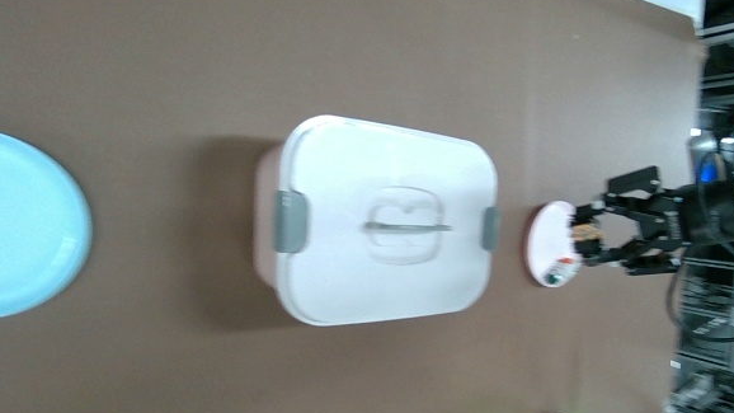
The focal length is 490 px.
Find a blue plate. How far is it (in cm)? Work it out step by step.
Pixel: (46, 229)
Edge pixels: (45, 155), (45, 300)
Size in pixels = 300 - 155 = 145 px
Actual size: about 15.0 cm
Depth = focal length * actual size / size in pixels = 490 * 15.0 / 145 = 50.7 cm
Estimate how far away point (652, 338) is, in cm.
143.9
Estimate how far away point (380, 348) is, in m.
0.818
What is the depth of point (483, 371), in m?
0.989
